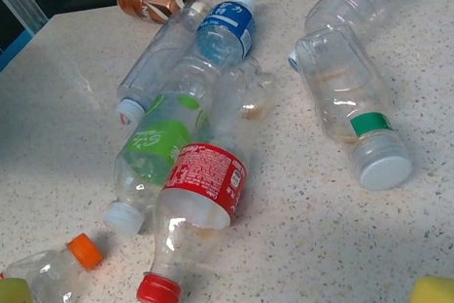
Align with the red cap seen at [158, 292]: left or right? Left
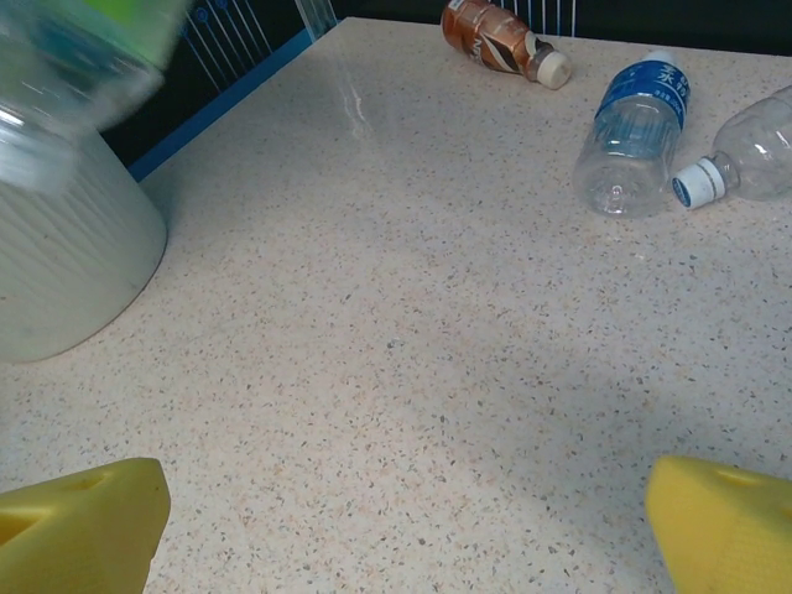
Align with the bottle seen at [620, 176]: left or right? Right
